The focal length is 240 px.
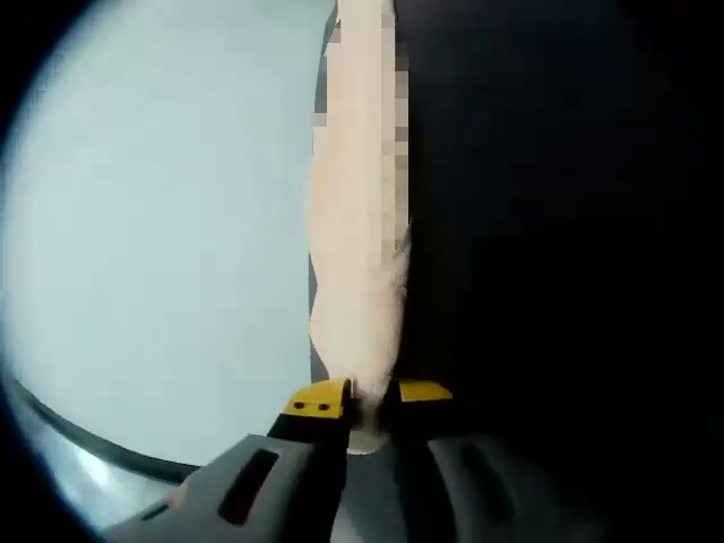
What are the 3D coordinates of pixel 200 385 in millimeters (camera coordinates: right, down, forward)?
(-335, 228, 351)

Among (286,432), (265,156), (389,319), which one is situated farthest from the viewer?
(265,156)

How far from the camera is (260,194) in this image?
1.319 ft

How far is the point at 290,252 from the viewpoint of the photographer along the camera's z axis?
0.428 meters

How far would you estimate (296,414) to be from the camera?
0.260 ft

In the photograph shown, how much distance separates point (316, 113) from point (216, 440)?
76.4 centimetres

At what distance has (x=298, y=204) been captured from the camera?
0.431m

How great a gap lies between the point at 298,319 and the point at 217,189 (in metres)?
0.295

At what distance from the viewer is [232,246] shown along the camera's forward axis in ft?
1.261

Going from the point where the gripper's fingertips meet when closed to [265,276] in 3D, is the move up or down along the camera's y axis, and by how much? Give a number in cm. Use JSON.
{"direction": "up", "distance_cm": 4.0}

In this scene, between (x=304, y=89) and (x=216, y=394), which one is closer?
(x=216, y=394)

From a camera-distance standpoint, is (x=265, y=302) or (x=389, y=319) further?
(x=265, y=302)

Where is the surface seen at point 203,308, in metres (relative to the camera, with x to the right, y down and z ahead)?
(-0.305, 0.069, 0.362)

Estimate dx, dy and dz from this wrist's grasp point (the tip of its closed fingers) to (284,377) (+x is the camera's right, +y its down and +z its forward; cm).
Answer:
(-16.4, 16.0, 29.8)

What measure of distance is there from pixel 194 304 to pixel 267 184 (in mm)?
266

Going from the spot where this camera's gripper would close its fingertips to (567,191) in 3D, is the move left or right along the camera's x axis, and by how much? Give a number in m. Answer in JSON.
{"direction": "right", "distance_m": 0.066}

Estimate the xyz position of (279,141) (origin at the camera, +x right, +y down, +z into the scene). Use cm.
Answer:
(-17.9, -26.1, 41.1)

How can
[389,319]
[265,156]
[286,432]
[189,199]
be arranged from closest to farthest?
1. [286,432]
2. [389,319]
3. [189,199]
4. [265,156]

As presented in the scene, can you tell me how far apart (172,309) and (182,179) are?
25.0cm

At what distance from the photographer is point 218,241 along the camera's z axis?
1.226 ft

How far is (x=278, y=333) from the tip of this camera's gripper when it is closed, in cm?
34.6

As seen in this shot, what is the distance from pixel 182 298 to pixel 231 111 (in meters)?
0.394

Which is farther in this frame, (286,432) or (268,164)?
(268,164)

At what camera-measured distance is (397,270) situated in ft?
0.337

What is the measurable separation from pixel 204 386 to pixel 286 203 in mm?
405

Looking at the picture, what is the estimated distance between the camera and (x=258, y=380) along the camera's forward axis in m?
0.401

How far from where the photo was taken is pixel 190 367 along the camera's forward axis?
345 millimetres
